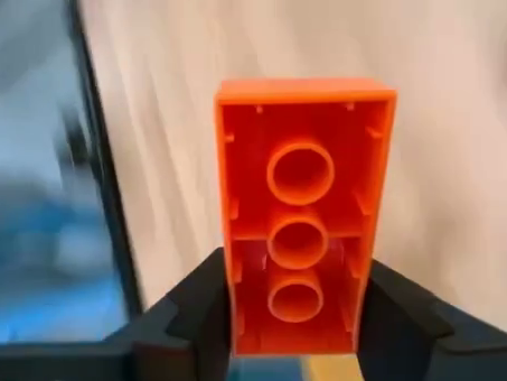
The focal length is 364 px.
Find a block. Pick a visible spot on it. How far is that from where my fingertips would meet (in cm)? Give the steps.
Where the fingertips would meet: pixel (291, 260), depth ≈ 10.9 cm
Block: pixel (304, 213), depth ≈ 7.6 cm
Forward = object depth - fingertip depth = 7.6 - 10.9 = -3.3 cm
Right of the fingertips ≈ 0.0 cm
Down from the fingertips ≈ -1.5 cm
Total distance = √(forward² + right² + down²) = √((-3.3)² + 0.0² + (-1.5)²) = 3.6 cm
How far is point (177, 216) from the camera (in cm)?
42.2
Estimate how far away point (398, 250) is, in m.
0.313
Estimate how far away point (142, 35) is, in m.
0.491
